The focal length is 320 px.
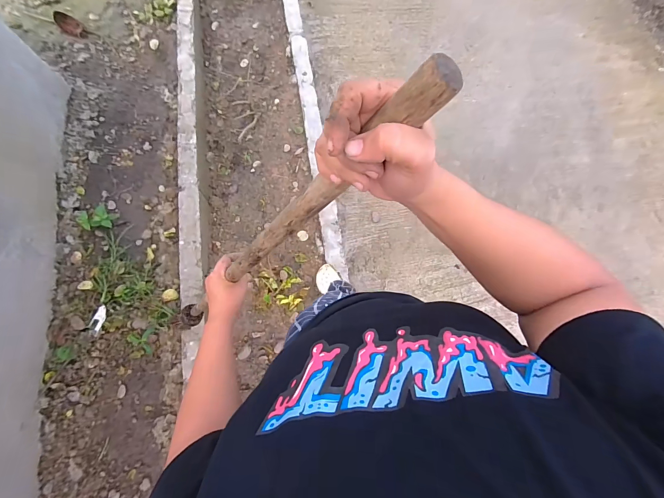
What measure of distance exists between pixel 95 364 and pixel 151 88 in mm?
1388

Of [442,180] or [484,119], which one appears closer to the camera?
[442,180]

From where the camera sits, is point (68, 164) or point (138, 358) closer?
point (138, 358)

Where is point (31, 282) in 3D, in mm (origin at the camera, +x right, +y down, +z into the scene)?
(-1091, 122, 1164)

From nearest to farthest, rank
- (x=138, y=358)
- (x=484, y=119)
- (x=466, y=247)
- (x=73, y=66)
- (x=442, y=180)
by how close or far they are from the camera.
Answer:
(x=442, y=180) → (x=466, y=247) → (x=138, y=358) → (x=73, y=66) → (x=484, y=119)

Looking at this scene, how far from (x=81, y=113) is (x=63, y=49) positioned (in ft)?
1.462

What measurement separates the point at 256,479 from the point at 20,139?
1619 millimetres

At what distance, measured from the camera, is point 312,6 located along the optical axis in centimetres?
225.9

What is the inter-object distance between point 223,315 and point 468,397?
1.364 ft

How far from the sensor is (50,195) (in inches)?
53.62

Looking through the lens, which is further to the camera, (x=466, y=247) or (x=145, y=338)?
(x=145, y=338)

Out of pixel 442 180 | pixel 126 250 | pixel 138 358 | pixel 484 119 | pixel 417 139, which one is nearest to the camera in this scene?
pixel 417 139

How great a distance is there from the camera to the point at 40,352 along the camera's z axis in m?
1.156

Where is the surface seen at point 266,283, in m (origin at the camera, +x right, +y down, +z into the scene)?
(-0.278, 0.146, 1.370)

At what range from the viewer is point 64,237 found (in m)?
1.358

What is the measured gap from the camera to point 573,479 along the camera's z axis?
0.580 ft

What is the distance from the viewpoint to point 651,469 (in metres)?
0.176

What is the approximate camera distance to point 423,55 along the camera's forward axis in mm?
2106

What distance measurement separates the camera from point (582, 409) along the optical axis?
0.217m

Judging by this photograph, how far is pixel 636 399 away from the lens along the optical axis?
211mm

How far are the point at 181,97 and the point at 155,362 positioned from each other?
1.270 metres

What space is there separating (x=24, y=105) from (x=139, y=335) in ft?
3.289

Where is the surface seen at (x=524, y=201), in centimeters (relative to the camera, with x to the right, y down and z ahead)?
(120.0, -29.5, 200.8)
